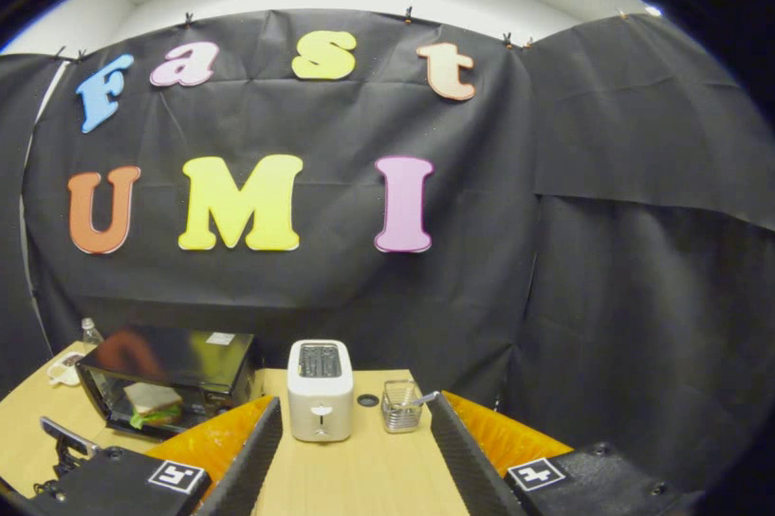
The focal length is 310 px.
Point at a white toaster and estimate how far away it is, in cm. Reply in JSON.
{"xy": [318, 363], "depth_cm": 57.5}
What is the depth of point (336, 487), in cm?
41.2
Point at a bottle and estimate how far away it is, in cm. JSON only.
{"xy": [86, 323], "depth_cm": 52.9}
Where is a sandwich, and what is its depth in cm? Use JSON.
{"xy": [154, 399], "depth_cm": 47.6}
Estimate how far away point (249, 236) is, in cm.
81.0
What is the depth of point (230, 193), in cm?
78.3
